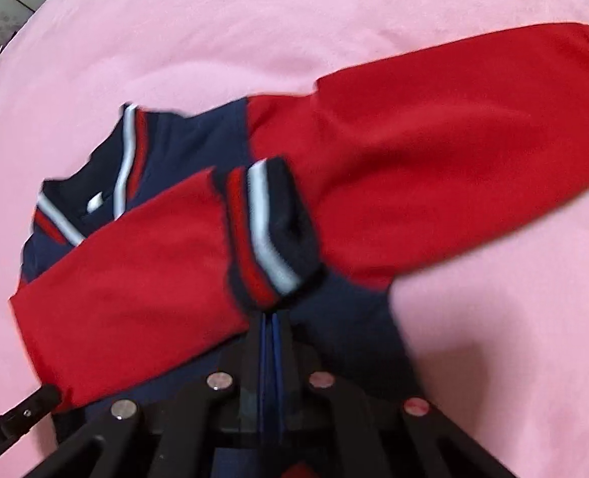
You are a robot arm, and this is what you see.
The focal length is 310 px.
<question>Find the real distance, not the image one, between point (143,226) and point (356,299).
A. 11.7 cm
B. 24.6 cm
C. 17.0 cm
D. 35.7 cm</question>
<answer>A</answer>
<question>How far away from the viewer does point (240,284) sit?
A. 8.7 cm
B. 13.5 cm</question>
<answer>B</answer>
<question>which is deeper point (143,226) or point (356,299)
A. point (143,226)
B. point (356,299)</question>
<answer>A</answer>
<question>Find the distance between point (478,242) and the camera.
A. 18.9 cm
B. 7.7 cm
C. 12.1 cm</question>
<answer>C</answer>
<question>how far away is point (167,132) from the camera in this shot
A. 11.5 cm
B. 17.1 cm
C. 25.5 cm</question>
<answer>B</answer>
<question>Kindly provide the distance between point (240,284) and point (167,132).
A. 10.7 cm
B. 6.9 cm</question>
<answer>A</answer>
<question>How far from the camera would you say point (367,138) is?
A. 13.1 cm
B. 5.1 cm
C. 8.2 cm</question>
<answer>A</answer>
